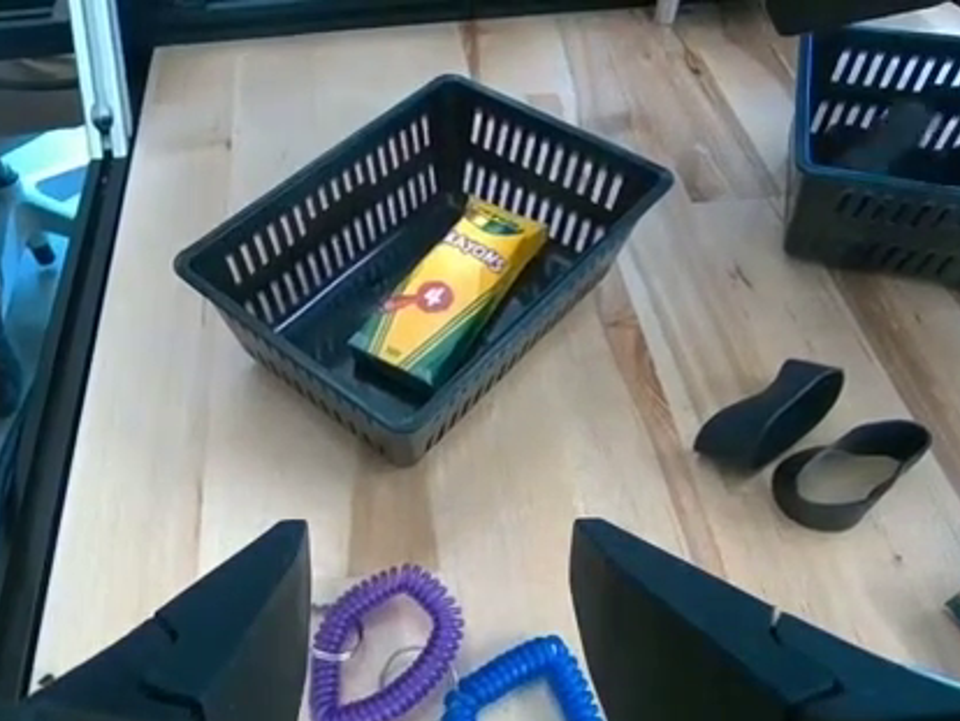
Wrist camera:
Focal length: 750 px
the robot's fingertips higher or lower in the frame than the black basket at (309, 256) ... lower
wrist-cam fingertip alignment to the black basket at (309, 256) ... left 42 millimeters; up 9 millimeters
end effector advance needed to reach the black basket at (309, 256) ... 213 millimeters
